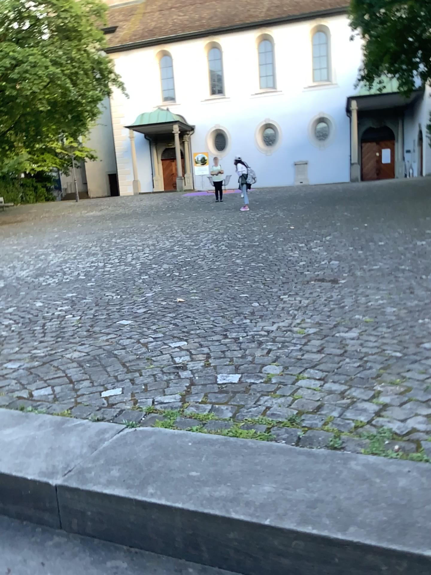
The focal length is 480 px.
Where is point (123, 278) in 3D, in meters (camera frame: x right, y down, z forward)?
(-0.94, -0.03, 4.91)

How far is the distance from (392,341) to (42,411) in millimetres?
1605

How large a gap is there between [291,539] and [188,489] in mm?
288

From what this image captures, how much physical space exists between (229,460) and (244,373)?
0.75m

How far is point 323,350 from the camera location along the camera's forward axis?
7.48ft

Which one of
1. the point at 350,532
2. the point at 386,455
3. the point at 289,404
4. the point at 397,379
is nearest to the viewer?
the point at 350,532

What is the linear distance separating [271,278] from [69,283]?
2.07 metres

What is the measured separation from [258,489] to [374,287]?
2.78 m

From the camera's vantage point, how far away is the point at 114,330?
3.01 meters

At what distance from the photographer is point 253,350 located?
7.79 feet

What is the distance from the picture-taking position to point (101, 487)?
1247 mm

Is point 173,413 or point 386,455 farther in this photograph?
point 173,413

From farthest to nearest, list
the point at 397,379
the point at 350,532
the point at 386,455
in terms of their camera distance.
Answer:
the point at 397,379 > the point at 386,455 > the point at 350,532

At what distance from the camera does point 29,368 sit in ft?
7.88

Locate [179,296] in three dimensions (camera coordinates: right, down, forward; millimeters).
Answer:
(-290, 127, 3943)

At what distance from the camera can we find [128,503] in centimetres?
119

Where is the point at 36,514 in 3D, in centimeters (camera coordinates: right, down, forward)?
(-50, 65, 133)

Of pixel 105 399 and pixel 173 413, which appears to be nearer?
pixel 173 413

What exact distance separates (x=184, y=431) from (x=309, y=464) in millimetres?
446

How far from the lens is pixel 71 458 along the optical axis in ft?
4.64

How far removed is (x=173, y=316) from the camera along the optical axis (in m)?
3.26

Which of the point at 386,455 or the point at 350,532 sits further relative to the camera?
the point at 386,455

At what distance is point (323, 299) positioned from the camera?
3475 millimetres
